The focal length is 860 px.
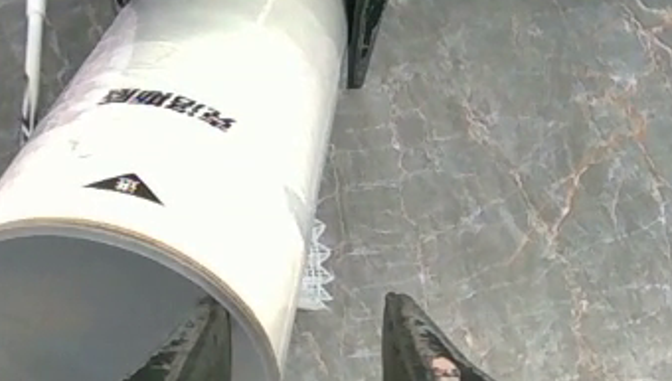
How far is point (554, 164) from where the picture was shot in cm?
41.3

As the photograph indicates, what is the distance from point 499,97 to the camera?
43.0 centimetres

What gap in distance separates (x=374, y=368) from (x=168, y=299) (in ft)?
0.73

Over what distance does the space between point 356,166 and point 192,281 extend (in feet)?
0.86

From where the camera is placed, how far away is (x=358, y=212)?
0.40 meters

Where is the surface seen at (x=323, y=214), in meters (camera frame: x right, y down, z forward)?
(-0.006, 0.011, 0.397)

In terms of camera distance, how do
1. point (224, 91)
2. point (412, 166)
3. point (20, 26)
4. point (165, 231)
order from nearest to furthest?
1. point (165, 231)
2. point (224, 91)
3. point (412, 166)
4. point (20, 26)

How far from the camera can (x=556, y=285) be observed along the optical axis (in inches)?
15.18

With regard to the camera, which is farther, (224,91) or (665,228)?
(665,228)

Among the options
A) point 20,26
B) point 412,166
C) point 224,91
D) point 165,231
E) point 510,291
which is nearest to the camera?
point 165,231

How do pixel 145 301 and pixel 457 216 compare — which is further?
pixel 457 216

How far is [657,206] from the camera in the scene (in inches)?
15.96

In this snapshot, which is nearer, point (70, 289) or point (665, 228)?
point (70, 289)

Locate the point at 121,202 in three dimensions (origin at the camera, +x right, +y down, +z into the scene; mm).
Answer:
(-35, 2, 139)

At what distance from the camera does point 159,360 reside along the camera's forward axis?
11.0cm

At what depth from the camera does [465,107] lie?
42.7cm

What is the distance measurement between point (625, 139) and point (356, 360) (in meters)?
0.17

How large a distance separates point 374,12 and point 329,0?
0.02 m

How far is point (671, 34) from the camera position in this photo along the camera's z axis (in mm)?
451

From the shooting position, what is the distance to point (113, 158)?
148 mm

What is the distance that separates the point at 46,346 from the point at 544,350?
0.26 meters

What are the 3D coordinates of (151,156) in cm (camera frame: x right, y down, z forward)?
(-3.3, -0.6, 15.1)

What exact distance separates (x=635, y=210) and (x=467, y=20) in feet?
0.43
